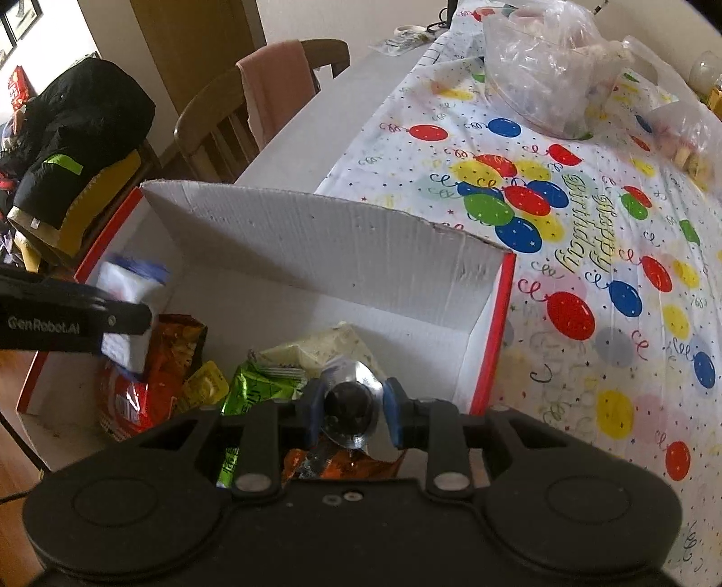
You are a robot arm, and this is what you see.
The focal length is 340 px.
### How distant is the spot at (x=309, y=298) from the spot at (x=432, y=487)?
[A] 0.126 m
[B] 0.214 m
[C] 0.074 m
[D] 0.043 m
[B]

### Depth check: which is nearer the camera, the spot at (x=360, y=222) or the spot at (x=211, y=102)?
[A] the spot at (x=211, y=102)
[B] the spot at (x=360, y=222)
[B]

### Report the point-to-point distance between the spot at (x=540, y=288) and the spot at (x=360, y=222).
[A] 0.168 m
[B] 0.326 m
[A]

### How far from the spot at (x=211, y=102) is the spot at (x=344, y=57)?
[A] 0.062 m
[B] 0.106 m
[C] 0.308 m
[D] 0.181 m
[C]

